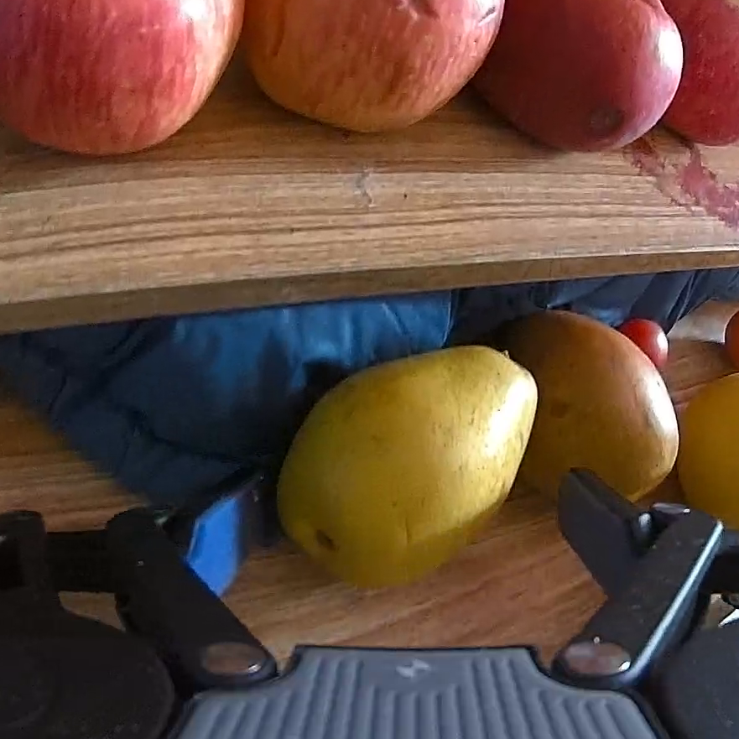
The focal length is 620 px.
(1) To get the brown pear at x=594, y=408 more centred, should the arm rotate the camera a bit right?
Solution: Yes.
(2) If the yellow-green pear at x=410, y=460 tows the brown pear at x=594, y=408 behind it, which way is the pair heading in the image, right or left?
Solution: Left.
